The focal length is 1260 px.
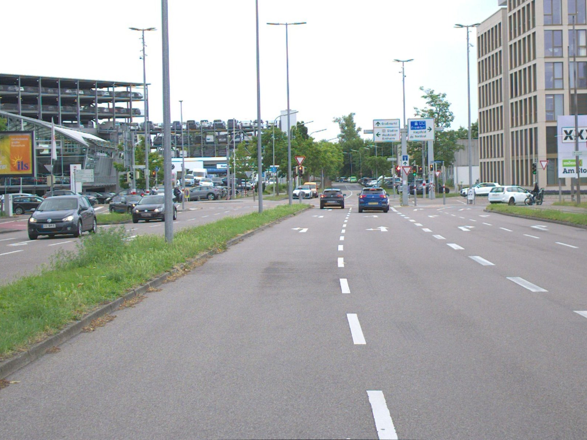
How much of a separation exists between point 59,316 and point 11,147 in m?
66.5

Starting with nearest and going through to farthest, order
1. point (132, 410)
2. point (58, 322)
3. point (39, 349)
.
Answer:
1. point (132, 410)
2. point (39, 349)
3. point (58, 322)

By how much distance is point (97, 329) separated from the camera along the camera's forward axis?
13351 millimetres

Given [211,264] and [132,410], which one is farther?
[211,264]

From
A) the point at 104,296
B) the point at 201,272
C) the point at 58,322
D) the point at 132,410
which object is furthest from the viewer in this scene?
the point at 201,272

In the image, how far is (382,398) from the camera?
29.8ft

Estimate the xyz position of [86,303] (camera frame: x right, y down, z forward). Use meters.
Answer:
(-2.34, 0.94, 14.18)

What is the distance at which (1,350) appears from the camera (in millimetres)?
10121

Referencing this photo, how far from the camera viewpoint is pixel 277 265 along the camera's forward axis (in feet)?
78.1

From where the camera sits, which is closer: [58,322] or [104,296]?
[58,322]

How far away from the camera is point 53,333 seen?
11730mm

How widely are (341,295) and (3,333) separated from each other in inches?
283

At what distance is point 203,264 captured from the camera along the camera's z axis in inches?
937

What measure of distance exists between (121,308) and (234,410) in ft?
22.8

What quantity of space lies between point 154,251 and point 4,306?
938 centimetres

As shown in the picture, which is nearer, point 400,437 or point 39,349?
point 400,437

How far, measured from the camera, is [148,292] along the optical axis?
1759 cm

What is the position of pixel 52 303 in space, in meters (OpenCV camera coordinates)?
(-2.45, 0.84, 12.81)

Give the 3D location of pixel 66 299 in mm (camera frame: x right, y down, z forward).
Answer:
(-2499, 867, 13854)

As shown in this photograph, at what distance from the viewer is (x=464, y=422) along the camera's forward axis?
812 cm

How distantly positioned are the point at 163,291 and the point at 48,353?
22.2ft

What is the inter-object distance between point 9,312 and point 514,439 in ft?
23.6

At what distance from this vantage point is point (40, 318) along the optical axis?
40.2 ft
